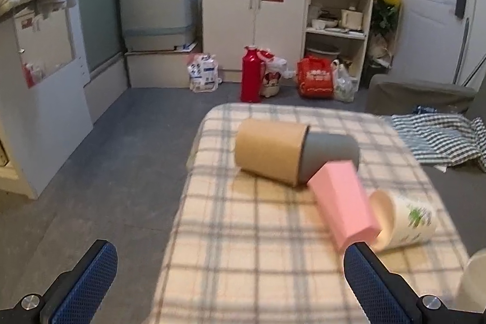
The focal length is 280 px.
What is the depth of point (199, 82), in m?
1.826
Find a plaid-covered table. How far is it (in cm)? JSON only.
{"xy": [262, 289], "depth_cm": 25.8}
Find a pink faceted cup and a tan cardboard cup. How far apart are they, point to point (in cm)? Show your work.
Pink faceted cup: pixel (343, 208), depth ≈ 28.0 cm
Tan cardboard cup: pixel (268, 148), depth ≈ 34.5 cm
Gap in the image plane ≈ 10.0 cm
Depth gap = 34.5 - 28.0 = 6.5 cm
Distance = sqrt(gap in the image plane^2 + depth gap^2) = sqrt(10.0^2 + 6.5^2) = 11.9 cm
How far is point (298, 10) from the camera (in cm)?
160.6
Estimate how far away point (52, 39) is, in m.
1.003
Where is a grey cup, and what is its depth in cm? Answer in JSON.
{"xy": [330, 153], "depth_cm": 33.5}
